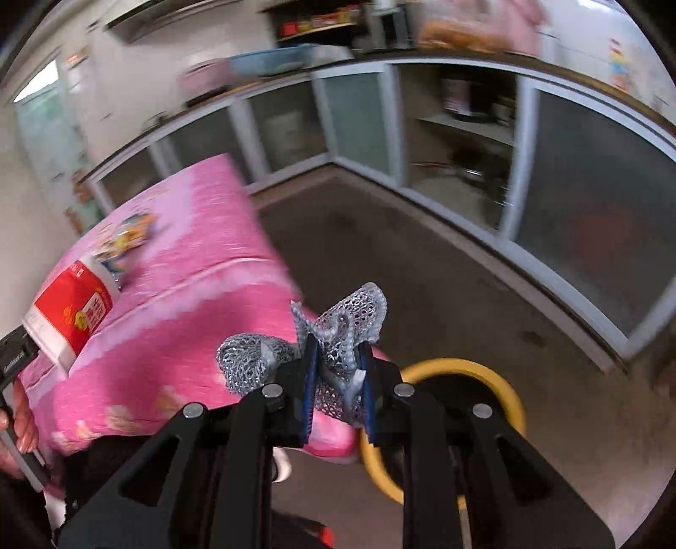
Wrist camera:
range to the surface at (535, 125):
42.5 centimetres.
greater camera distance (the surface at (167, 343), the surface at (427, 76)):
The surface at (427, 76).
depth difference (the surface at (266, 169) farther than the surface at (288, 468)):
86.2 centimetres.
